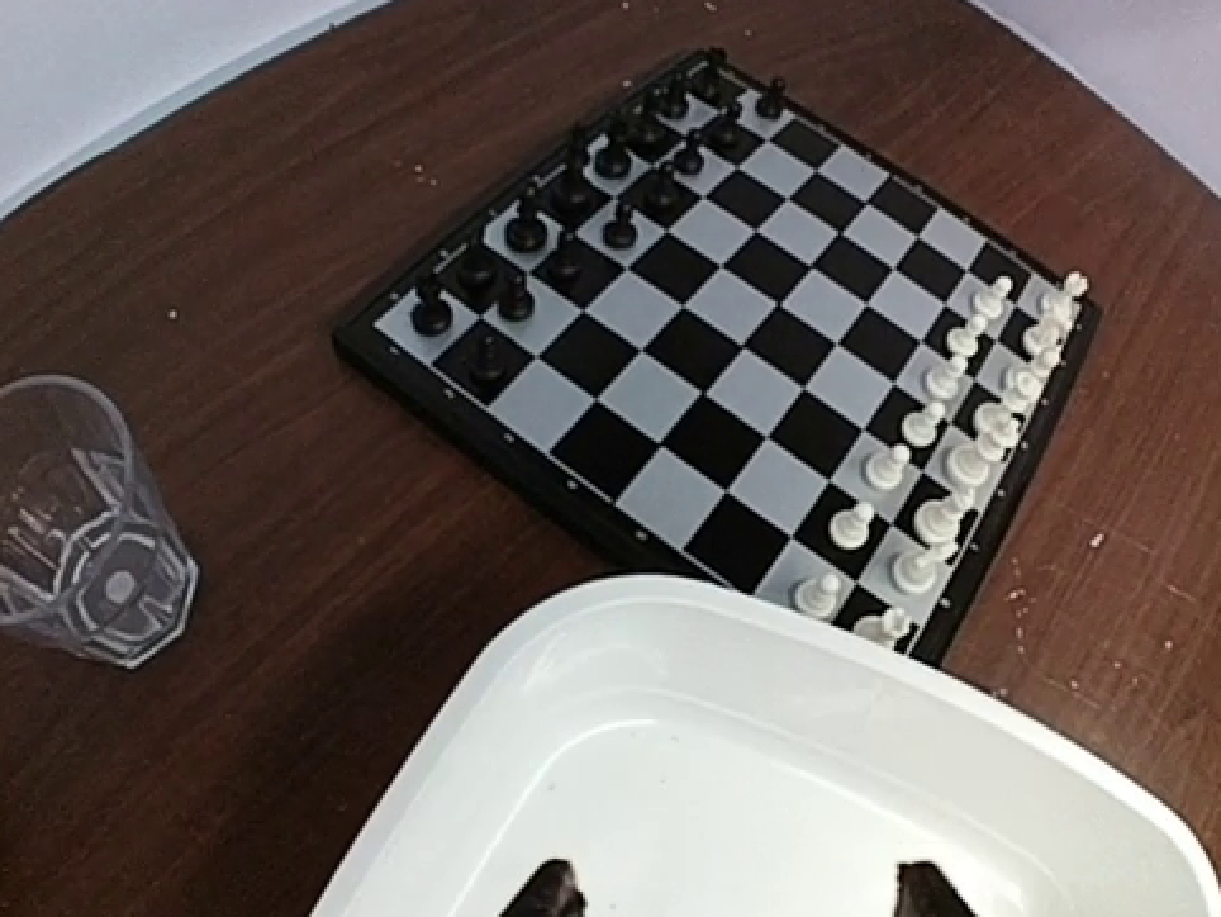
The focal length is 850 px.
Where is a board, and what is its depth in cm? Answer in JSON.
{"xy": [710, 348], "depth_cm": 36.6}
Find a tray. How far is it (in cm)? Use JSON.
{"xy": [659, 619], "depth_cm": 25.2}
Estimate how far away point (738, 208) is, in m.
0.408
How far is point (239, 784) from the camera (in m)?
0.255
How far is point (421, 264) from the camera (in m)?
0.351
